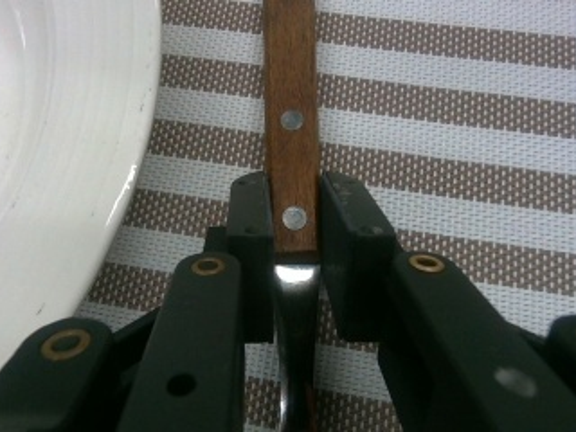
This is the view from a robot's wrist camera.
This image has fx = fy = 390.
The camera is separated from the striped mat seen at (441, 116) by 12 cm.
The estimated depth of point (42, 24) from the camera is 10 cm.
Measured from the camera, point (360, 189) is 9 cm away.
The camera depth at point (306, 36) is 10 cm.
Point (562, 45) appears at a camera distance of 12 cm.
